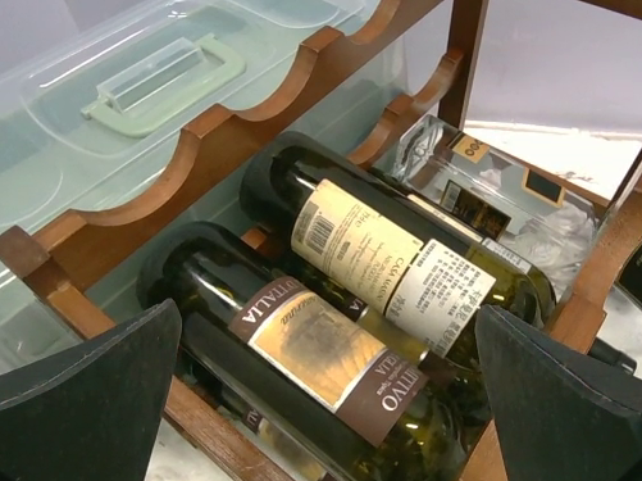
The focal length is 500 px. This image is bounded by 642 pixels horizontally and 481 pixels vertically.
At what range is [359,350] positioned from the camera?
0.264 m

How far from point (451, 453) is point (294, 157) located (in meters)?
0.211

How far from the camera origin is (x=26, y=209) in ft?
1.041

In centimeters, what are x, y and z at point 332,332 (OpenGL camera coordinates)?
(0.6, -5.0, -26.9)

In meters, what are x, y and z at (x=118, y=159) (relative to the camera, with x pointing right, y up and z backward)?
(-0.132, 0.053, -0.337)

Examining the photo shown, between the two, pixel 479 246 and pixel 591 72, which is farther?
pixel 591 72

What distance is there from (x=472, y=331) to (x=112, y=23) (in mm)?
381

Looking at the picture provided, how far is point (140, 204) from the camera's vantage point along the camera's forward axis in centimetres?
27.3

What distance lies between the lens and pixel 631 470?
66 millimetres

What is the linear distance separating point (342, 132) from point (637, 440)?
1.277 feet

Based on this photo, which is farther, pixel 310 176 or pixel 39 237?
pixel 310 176

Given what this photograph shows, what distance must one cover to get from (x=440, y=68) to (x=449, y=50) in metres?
0.020

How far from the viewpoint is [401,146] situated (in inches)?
19.70

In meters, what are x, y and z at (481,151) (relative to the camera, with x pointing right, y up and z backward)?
(0.160, 0.088, -0.495)

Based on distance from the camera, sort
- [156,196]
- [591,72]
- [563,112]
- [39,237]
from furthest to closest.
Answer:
1. [563,112]
2. [591,72]
3. [156,196]
4. [39,237]

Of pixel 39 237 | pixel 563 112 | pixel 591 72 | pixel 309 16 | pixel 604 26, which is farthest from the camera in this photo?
pixel 563 112

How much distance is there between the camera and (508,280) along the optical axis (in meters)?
0.289

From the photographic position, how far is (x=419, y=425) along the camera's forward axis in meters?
0.245

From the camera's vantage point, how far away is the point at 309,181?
0.335 meters

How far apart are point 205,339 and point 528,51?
0.498 meters

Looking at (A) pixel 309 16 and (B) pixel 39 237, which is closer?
(B) pixel 39 237

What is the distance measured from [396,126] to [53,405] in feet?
1.328

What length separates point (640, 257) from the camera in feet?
0.892
